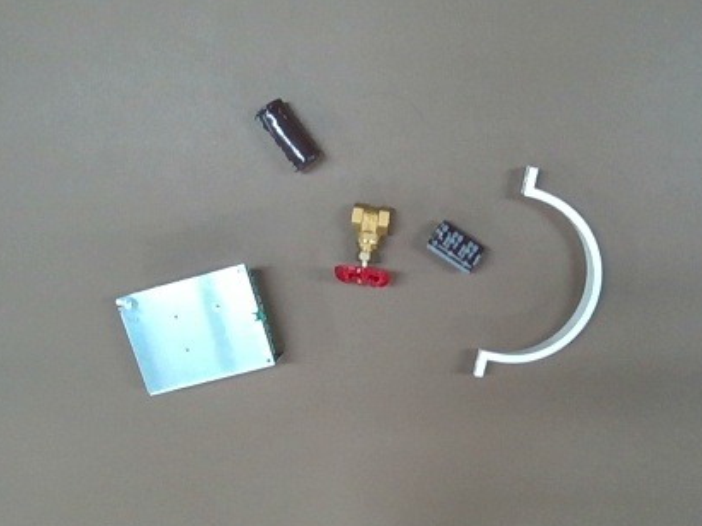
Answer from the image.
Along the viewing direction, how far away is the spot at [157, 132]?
It's about 25.1 in away.

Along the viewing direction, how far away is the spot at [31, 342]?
It's about 26.7 in away.

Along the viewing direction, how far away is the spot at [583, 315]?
It's about 23.5 in away.

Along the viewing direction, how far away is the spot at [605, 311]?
It's about 24.3 in away.

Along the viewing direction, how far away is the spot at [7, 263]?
It's about 26.4 in away.

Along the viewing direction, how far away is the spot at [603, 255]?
It's about 24.0 in away.

